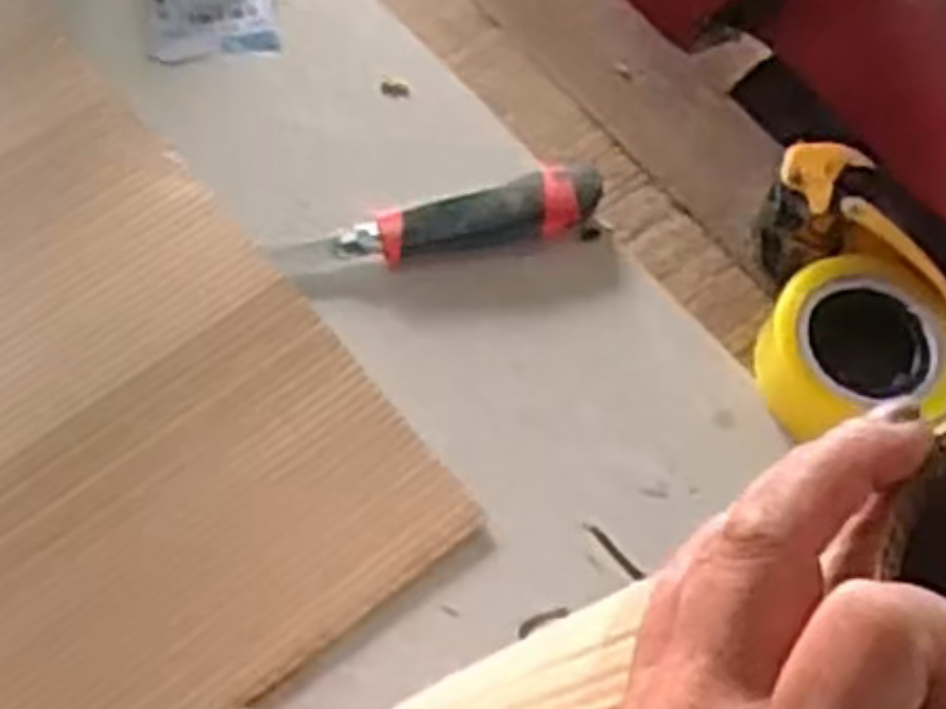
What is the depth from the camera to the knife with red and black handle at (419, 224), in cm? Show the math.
Edges: (269, 250), (603, 199)
Physical size parallel to the image plane ≈ 21.0 cm
Apparent size = sqrt((603 - 269)^2 + (250 - 199)^2) = 338 px
Focal length ≈ 1380 px
Distance from the camera = focal length * physical size / apparent size = 1380 * 21.0 / 338 = 85.7 cm
